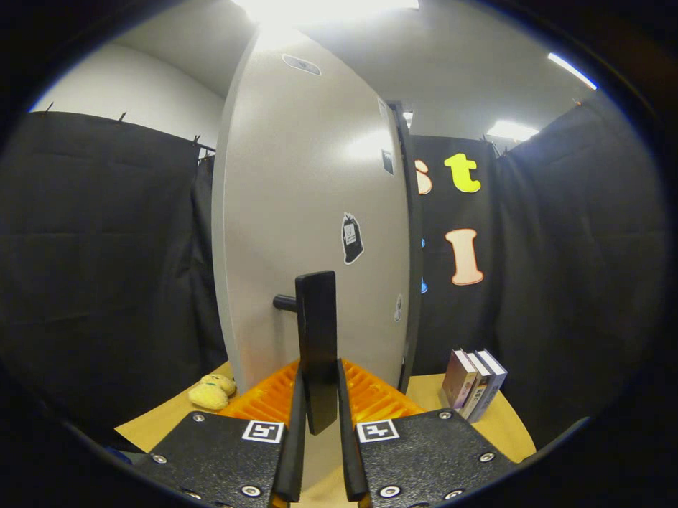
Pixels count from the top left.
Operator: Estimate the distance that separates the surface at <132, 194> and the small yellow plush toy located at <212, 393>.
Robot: 1.049 meters
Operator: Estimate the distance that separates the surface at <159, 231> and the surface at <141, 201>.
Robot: 0.209 meters
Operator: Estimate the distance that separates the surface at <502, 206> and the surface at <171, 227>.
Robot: 1.749 meters
